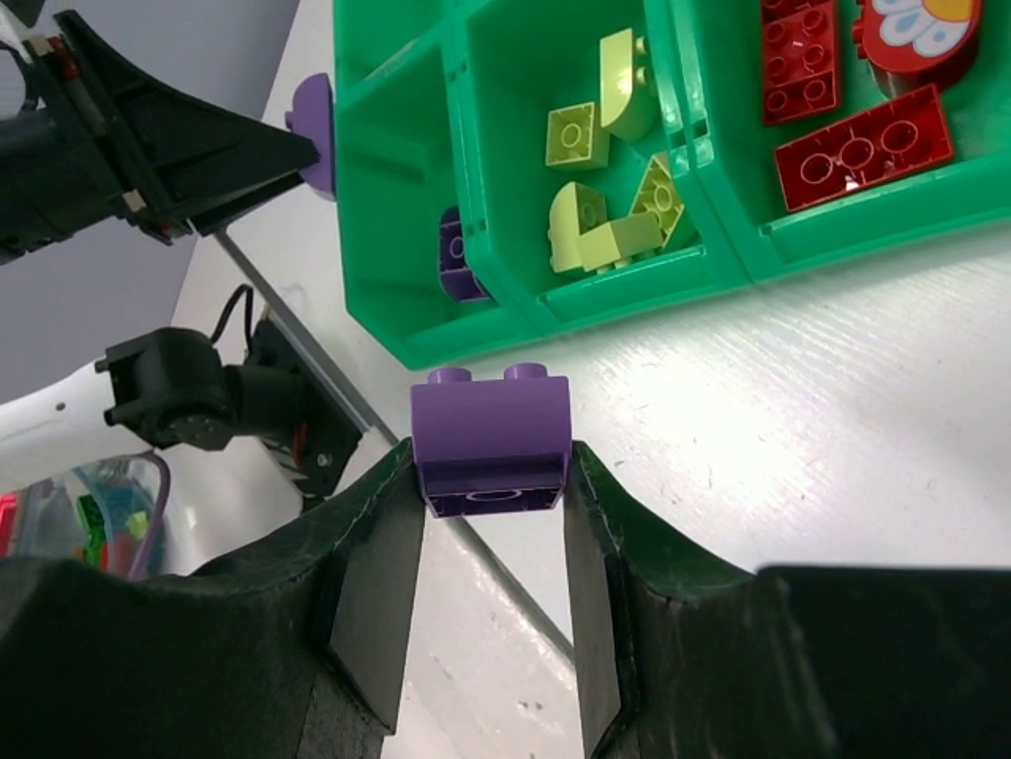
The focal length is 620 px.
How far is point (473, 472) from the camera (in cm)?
13.5
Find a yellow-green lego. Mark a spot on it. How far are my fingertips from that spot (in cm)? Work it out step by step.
Where the fingertips would meet: pixel (495, 453), depth ≈ 14.9 cm
Yellow-green lego: pixel (577, 138), depth ≈ 35.9 cm
Ahead = object depth - fingertip depth = 35.9 - 14.9 = 21.0 cm
Right of the fingertips ≈ 4.0 cm
Down from the fingertips ≈ -15.6 cm
Distance = √(ahead² + right² + down²) = √(21.0² + 4.0² + (-15.6)²) = 26.5 cm
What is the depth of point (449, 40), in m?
0.34
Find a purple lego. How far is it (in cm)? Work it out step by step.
Location: (493, 441)
Edge pixels: (415, 443), (571, 436)
Size in the image = √((571 - 415)² + (443 - 436)²) = 156 px
Real size ≈ 3.3 cm
Depth = focal length · real size / size in the image = 620 · 3.3 / 156 = 13.1 cm
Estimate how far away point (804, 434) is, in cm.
29.1
